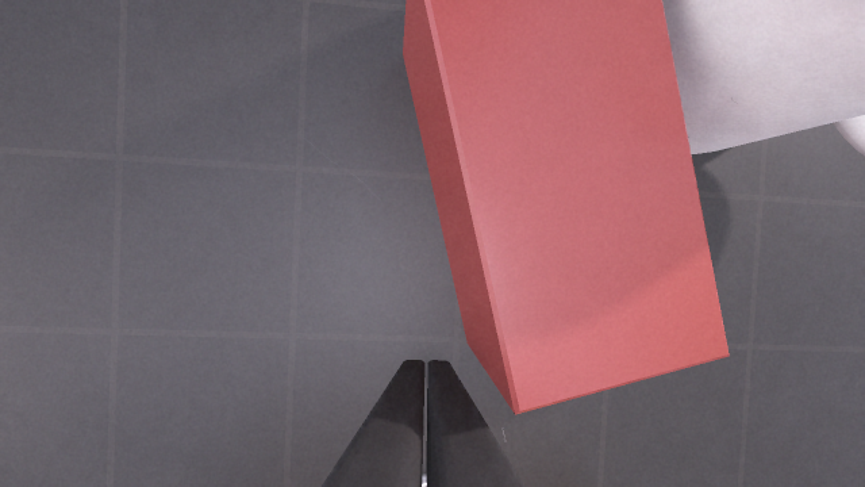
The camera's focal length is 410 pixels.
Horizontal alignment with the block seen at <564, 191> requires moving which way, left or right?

right

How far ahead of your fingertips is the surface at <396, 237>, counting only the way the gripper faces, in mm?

9

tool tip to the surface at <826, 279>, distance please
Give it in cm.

12.9

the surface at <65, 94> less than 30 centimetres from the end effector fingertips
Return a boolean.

true

